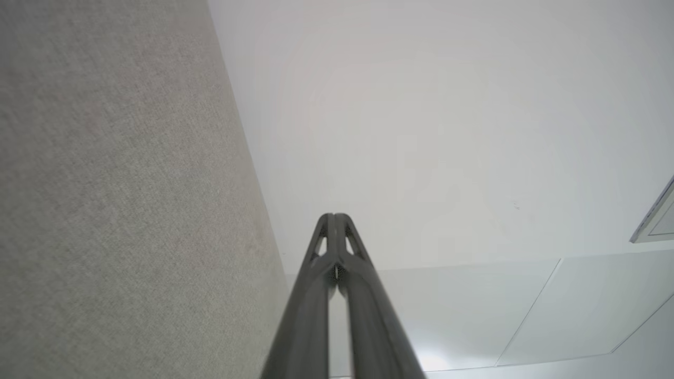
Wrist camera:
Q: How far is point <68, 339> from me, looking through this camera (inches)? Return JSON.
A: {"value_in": 5.2}
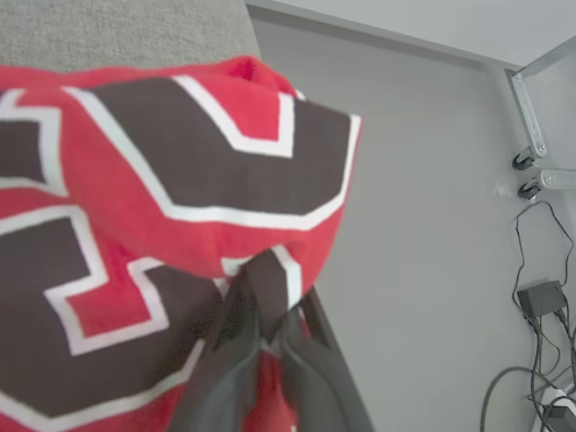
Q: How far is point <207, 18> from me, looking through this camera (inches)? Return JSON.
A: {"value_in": 10.7}
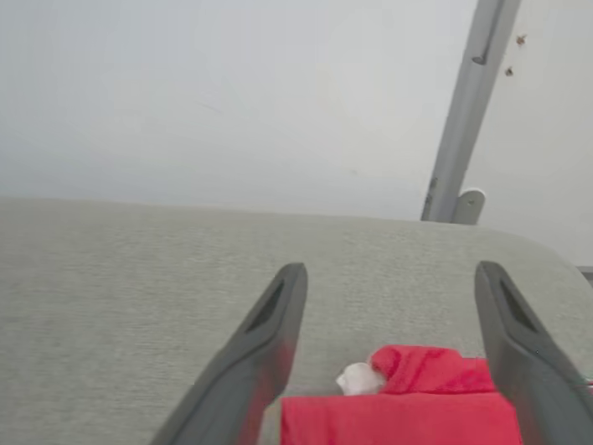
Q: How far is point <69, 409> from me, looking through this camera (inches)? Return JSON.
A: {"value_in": 10.3}
